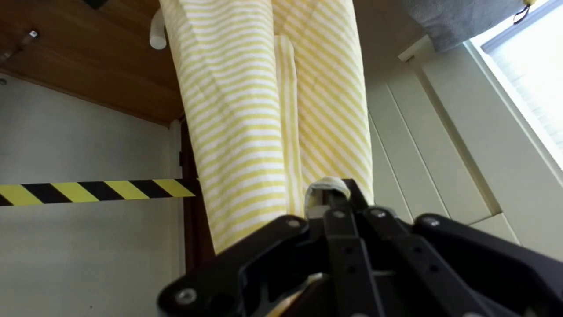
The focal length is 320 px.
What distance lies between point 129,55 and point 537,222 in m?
1.740

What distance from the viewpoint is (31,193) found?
696 millimetres

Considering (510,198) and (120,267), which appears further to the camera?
(120,267)

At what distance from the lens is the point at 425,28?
0.816 meters

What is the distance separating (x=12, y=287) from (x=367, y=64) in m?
1.559

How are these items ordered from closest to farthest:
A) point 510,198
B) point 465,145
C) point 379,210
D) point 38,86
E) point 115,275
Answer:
point 379,210, point 510,198, point 465,145, point 115,275, point 38,86

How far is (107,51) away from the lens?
5.214 feet

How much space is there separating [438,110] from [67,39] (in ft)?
5.304

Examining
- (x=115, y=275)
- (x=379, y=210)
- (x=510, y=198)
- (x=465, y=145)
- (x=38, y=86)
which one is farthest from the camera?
(x=38, y=86)

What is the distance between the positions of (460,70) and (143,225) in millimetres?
1552

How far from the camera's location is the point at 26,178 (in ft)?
5.009

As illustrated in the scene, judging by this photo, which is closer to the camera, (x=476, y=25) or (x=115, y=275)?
(x=476, y=25)

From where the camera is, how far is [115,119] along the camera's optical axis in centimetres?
200.5

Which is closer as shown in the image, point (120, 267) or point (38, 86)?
point (120, 267)

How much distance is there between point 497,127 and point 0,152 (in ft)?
6.483

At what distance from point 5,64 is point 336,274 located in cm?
210.6

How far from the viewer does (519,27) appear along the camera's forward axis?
2.597ft

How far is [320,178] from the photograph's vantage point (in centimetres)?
18.9

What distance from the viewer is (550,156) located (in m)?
0.679

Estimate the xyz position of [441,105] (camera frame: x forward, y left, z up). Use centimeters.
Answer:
(89.5, -43.8, 15.3)

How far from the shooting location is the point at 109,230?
1.559 metres

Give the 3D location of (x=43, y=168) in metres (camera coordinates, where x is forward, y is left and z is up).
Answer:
(1.595, 1.185, -0.042)

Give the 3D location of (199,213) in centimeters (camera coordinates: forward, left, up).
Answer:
(165.6, 42.7, -27.2)
